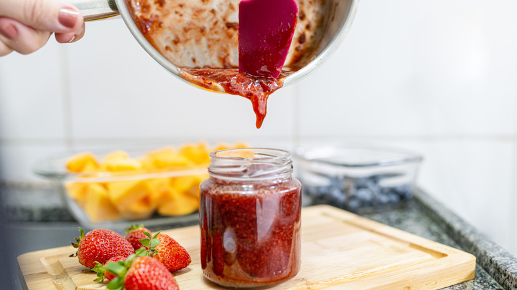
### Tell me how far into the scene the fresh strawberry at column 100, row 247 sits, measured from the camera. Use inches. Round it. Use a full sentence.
The depth of the fresh strawberry at column 100, row 247 is 21 inches.

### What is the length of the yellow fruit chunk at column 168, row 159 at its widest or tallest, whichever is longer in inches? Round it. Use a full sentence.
The estimated length of the yellow fruit chunk at column 168, row 159 is 2 inches.

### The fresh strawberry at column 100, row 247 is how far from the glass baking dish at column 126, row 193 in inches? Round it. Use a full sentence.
As the crow flies, the glass baking dish at column 126, row 193 to the fresh strawberry at column 100, row 247 is 5 inches.

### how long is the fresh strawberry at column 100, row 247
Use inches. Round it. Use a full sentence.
The object referred to as the fresh strawberry at column 100, row 247 is roughly 2 inches long.

